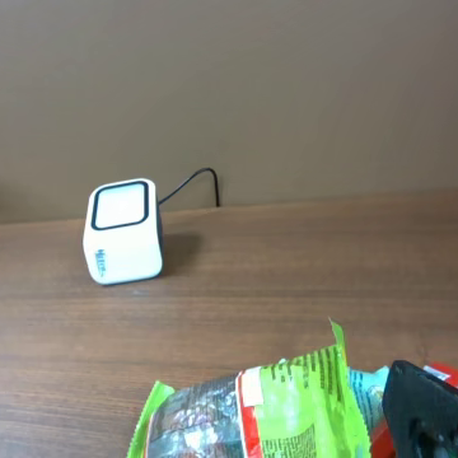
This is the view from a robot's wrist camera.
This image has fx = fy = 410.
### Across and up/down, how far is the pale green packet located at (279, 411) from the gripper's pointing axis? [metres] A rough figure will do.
right: 0.05, down: 0.12

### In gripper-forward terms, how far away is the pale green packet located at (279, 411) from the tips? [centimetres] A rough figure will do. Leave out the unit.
9

